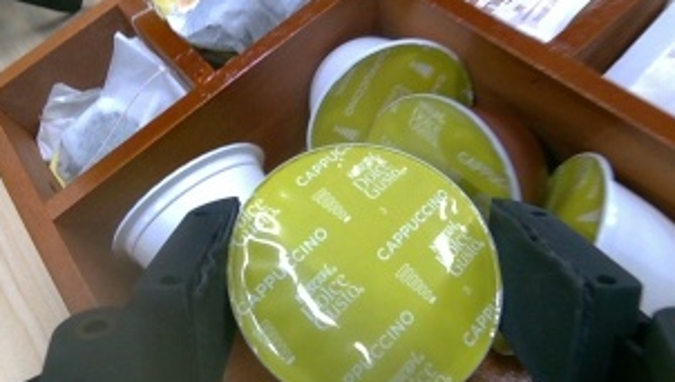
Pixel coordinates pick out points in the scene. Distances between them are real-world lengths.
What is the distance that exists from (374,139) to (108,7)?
0.344 ft

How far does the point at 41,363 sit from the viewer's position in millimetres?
164

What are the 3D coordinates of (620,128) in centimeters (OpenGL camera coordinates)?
(6.5, 1.4, -11.5)

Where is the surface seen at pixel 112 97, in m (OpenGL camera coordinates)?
(-0.078, 0.032, -0.166)

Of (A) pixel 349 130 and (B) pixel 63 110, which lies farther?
(B) pixel 63 110

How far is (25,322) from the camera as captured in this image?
0.564 feet

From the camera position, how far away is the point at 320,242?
3.26 inches

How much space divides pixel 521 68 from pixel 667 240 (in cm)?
5.3

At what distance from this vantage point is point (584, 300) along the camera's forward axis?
0.068m

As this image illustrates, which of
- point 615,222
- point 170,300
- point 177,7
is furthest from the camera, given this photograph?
point 177,7

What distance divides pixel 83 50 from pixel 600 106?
162mm

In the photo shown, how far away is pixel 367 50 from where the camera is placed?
0.465ft

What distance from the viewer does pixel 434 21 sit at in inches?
5.66

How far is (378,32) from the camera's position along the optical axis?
6.54 inches

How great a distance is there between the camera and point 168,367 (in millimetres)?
69

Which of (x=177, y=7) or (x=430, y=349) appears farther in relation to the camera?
(x=177, y=7)

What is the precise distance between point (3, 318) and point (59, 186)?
0.202 ft

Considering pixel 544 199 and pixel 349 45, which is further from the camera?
pixel 349 45

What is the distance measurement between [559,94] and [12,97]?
6.75 inches

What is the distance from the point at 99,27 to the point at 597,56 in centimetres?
15.8

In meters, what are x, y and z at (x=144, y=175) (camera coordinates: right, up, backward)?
(-0.056, 0.004, -0.139)

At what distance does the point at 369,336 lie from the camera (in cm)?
7.7

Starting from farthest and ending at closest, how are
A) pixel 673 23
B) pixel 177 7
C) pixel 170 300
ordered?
pixel 177 7
pixel 673 23
pixel 170 300
